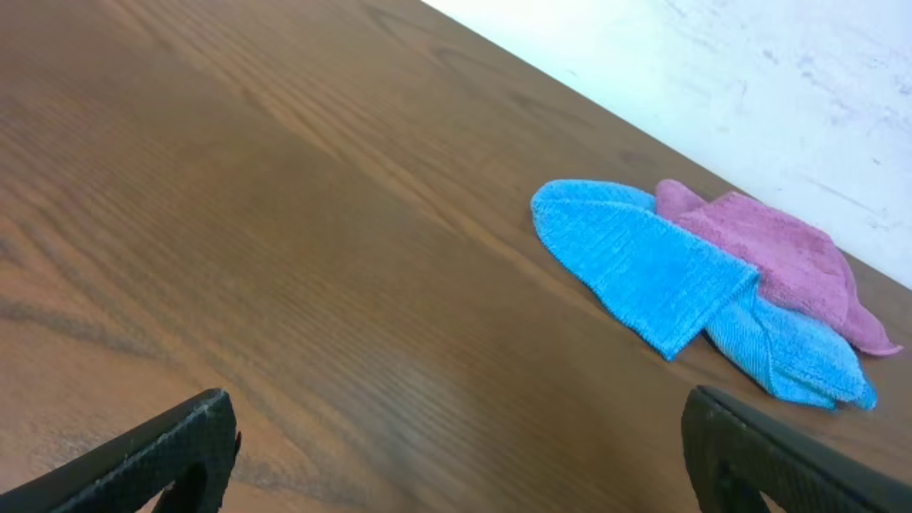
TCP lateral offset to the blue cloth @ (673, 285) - Right: 6.4 inches
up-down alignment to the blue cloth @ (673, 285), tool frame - Down: 3.6 inches
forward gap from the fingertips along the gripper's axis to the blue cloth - 9.0 inches
